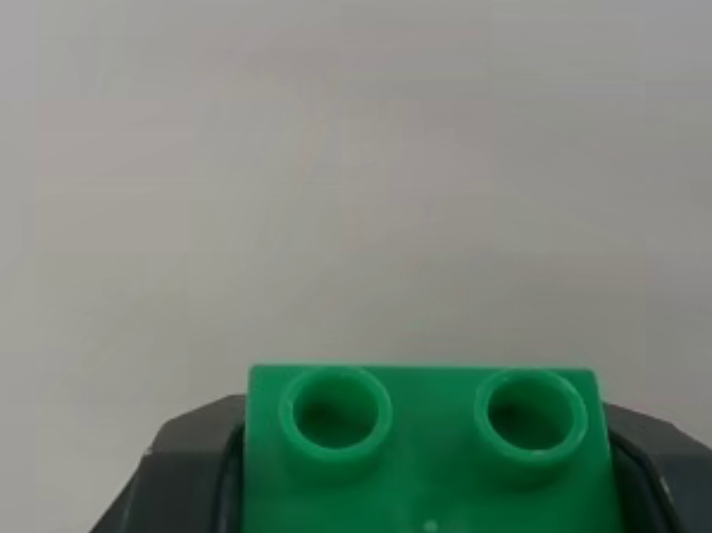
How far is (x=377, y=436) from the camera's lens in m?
0.076

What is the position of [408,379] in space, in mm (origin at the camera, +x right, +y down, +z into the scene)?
(5, 10, 83)

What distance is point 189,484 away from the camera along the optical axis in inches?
2.81

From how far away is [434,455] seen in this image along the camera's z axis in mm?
79

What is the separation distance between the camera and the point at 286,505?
76 mm

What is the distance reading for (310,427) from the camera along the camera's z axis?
0.082 metres

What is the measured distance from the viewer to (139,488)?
0.231 feet

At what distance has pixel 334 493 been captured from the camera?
0.077 m

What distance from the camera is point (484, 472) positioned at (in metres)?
0.078

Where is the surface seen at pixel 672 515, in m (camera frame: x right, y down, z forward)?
(0.024, 0.019, 0.070)

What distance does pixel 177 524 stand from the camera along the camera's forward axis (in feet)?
0.219

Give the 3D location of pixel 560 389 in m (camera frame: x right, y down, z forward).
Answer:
(0.017, 0.011, 0.080)
